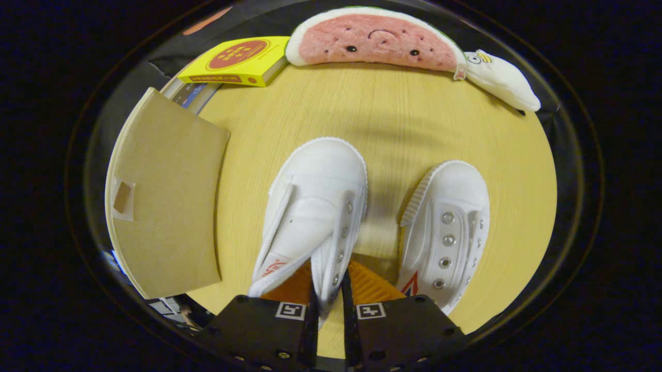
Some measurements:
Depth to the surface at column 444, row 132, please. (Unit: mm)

162 millimeters

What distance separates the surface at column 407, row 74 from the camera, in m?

0.188 meters

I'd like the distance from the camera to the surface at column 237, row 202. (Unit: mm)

184 millimeters

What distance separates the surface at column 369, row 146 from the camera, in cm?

17.2 centimeters

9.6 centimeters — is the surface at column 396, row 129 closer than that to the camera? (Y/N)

N

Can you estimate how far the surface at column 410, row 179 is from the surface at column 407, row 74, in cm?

21.0 centimeters

